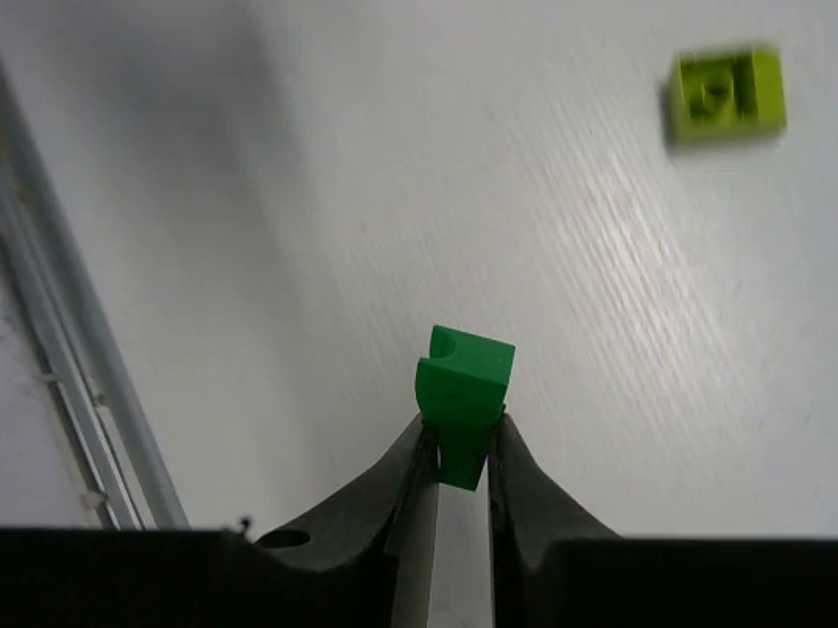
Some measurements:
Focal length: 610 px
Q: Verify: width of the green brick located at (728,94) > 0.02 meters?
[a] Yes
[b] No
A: [a]
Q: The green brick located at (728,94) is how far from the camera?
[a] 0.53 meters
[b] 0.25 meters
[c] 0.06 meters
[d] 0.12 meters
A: [b]
